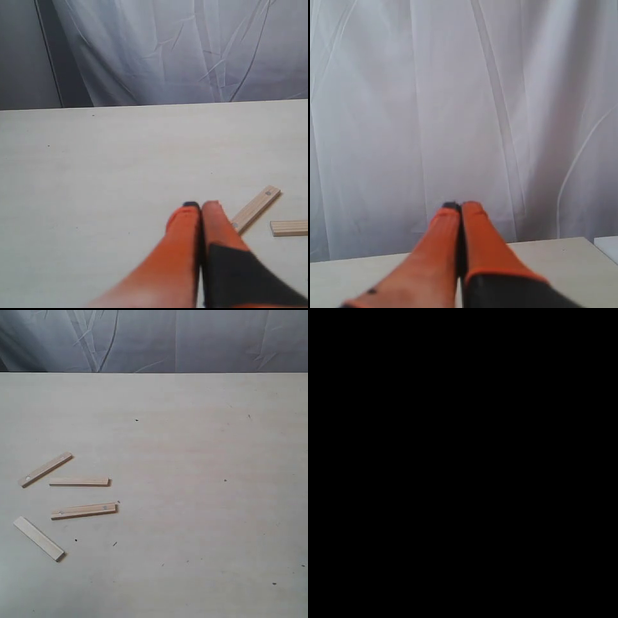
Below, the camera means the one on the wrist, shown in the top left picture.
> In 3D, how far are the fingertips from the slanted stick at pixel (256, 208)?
30.0 centimetres, roughly.
